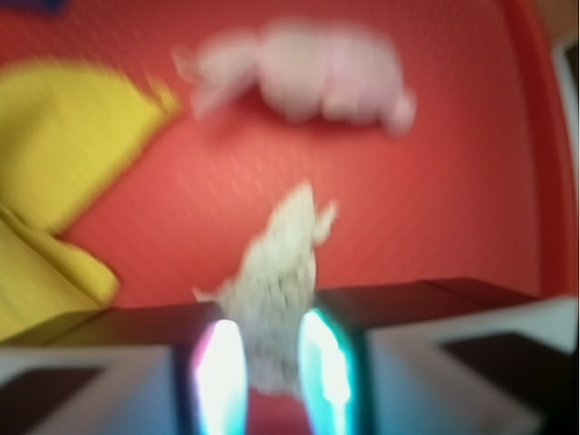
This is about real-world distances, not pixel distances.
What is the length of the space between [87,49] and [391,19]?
0.17 metres

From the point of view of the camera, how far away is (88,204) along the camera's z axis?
0.15m

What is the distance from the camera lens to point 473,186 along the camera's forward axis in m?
0.15

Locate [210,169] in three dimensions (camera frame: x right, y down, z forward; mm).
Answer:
(-32, -26, 148)

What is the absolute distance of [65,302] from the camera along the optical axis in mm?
130

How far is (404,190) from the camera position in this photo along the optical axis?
151 millimetres

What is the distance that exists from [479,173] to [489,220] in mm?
25

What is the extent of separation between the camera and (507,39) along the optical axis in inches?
6.08

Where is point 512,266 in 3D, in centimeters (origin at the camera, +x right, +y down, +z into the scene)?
(12.7, 2.4, 15.2)

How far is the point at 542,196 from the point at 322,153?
0.402ft

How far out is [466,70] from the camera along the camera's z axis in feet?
0.50

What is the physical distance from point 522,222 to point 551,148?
4.3 centimetres

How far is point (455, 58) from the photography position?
153 millimetres

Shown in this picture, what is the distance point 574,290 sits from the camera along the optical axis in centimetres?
13.5

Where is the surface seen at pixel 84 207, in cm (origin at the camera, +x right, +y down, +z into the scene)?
(-9.6, -0.7, 14.6)

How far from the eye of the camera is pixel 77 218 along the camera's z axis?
0.15m

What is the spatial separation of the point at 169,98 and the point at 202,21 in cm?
4.6
